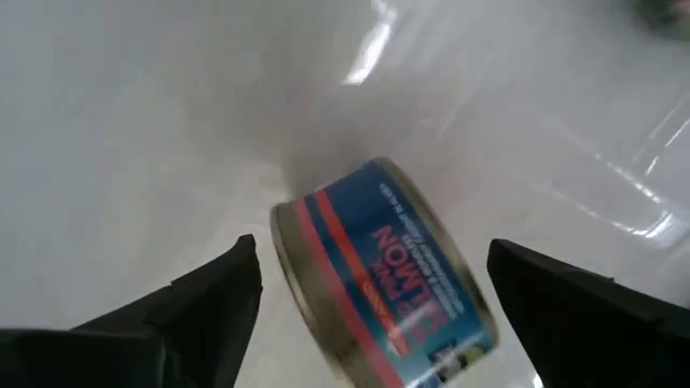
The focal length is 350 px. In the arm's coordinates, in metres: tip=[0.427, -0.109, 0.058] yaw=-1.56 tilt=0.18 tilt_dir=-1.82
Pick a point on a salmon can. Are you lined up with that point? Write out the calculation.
Salmon can: at (396, 314)
Spot straight below the gripper: (383, 254)
Error right in the picture ≈ -0.004 m
Error up in the picture ≈ 0.001 m
Picture right, in the arm's axes = (cos(yaw), sin(yaw)) = (cos(-1.56), sin(-1.56)) = (0.011, -1.000)
Picture up, in the arm's axes = (-sin(yaw), cos(yaw)) = (1.000, 0.011)
Move = error right × picture right + error up × picture up = -0.004 × (0.011, -1.000) + 0.001 × (1.000, 0.011) = (0.001, 0.004) m
Target = tip + move = (0.427, -0.109) + (0.001, 0.004) = (0.428, -0.105) m
Length of the move = √(0.001² + 0.004²) = 0.004 m
Lined up (within 0.02 m)? 0.004 < 0.02, so yes
